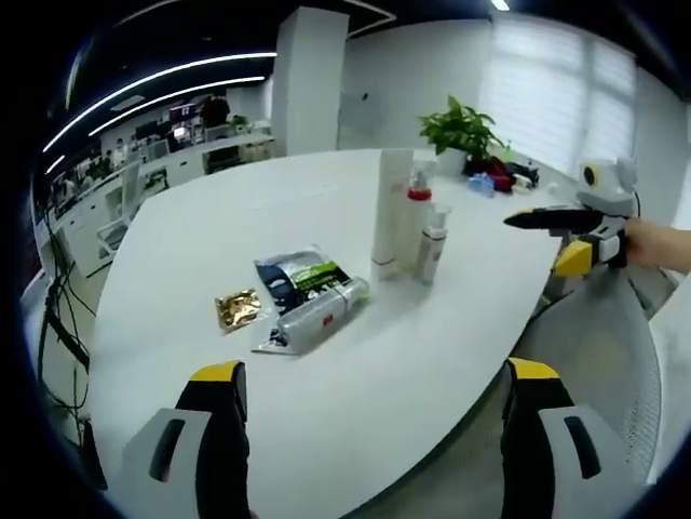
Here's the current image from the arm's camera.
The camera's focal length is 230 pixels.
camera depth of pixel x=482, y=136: 81.7 cm
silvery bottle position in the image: x=319, y=318
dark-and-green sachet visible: Yes
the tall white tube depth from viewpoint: 27.5 cm
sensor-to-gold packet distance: 27.1 cm
